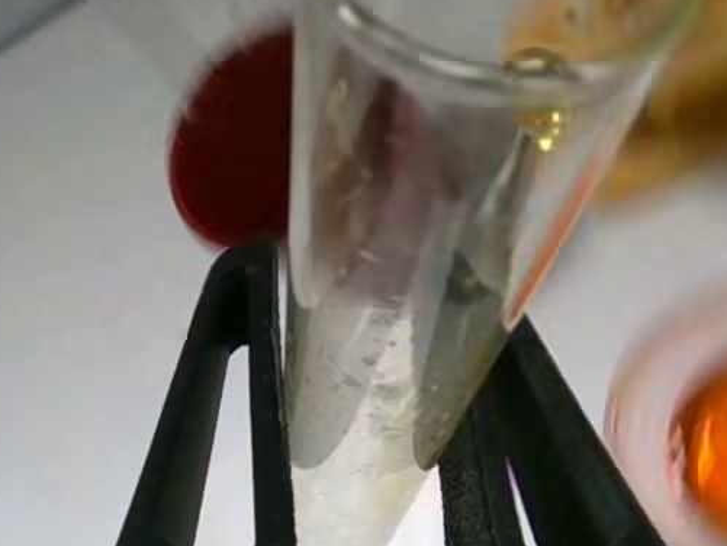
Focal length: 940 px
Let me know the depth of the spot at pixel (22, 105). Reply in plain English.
The spot at pixel (22, 105) sits about 493mm away.
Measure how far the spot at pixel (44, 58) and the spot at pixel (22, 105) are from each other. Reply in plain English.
That's roughly 28mm.
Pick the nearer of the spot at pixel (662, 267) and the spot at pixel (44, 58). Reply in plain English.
The spot at pixel (662, 267) sits closer.
